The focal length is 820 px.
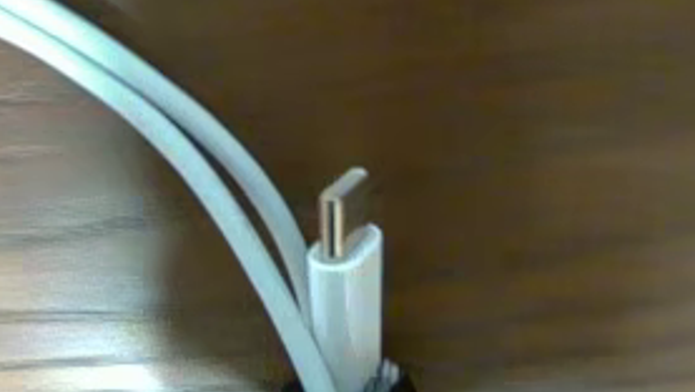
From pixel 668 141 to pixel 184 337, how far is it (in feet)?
0.196

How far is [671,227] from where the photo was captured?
9.1 cm

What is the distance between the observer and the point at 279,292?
93 mm

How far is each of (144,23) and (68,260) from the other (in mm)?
30

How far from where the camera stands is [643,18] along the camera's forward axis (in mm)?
83

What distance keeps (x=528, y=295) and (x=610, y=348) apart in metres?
0.012

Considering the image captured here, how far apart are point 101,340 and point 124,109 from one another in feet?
0.098

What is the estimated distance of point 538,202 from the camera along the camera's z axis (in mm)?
90

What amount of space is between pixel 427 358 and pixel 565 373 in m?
0.016

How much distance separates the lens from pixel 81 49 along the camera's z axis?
0.282 ft

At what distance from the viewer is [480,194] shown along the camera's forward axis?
91 millimetres

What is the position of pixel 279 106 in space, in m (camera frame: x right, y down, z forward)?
(-0.007, -0.010, 0.088)

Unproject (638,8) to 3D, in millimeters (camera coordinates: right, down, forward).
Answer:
(30, -19, 83)

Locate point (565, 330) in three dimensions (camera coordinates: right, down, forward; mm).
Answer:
(25, 16, 96)

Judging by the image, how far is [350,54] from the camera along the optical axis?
8.6 centimetres

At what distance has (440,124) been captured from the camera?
8.8 cm

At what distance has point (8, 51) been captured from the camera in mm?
88
